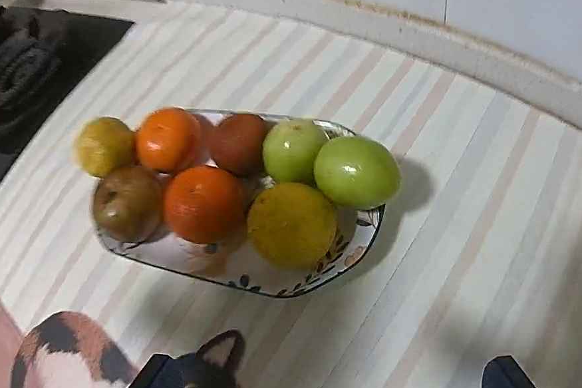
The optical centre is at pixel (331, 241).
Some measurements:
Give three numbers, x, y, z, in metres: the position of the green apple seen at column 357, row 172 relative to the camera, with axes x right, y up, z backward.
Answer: (0.018, 0.050, -0.270)
